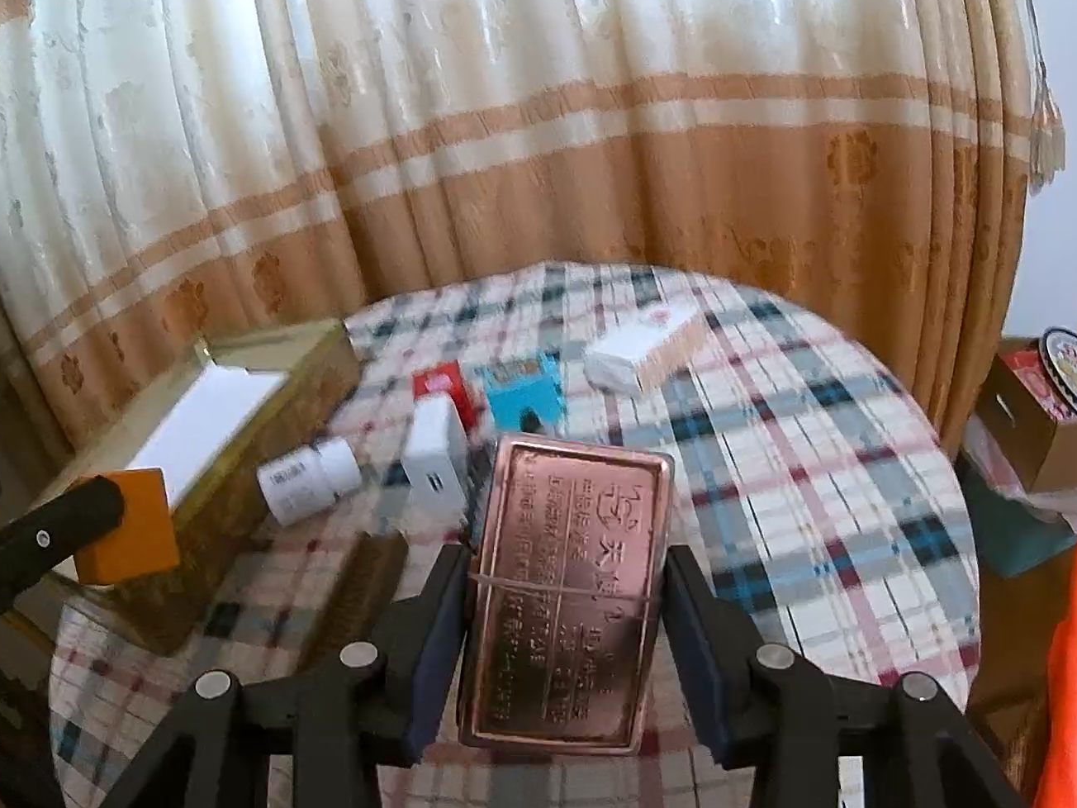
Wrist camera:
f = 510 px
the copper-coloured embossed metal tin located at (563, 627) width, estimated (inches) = 1.6
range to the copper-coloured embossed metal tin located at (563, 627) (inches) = 4.1
